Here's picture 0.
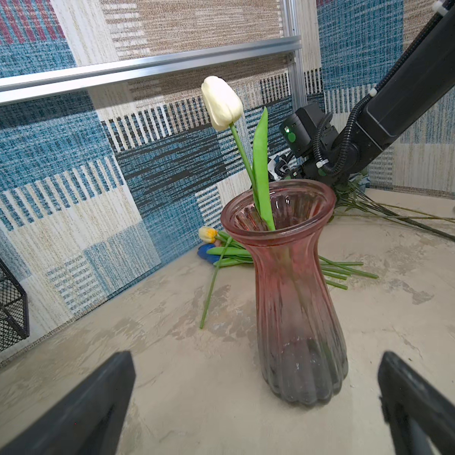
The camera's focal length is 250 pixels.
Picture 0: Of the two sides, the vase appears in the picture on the right.
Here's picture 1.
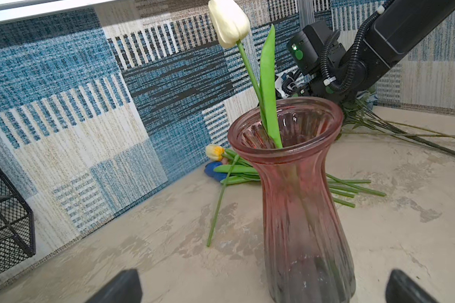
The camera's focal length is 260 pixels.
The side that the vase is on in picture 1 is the right.
